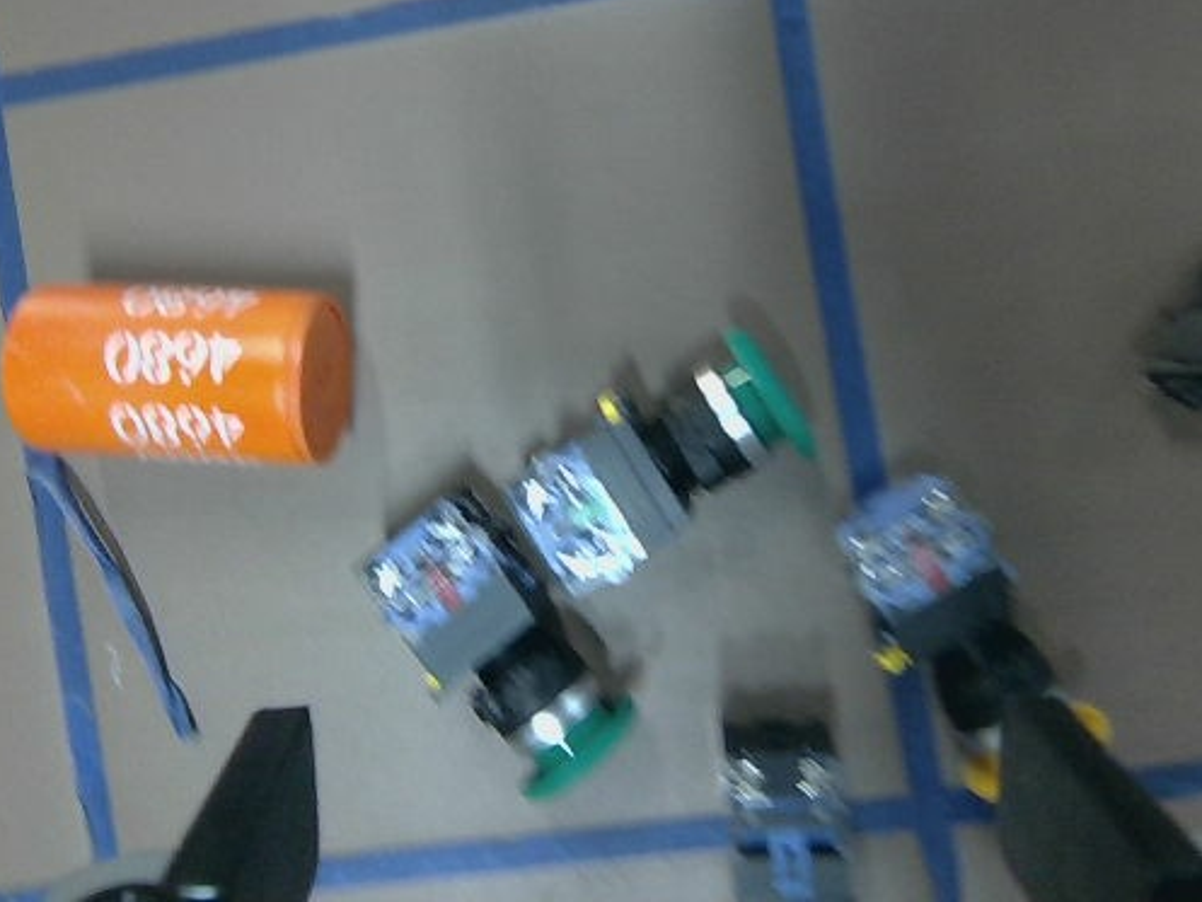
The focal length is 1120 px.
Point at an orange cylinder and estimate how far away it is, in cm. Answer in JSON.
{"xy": [153, 371], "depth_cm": 28.7}
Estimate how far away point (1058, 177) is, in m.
0.307
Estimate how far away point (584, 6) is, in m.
0.320
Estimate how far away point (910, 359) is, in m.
0.312
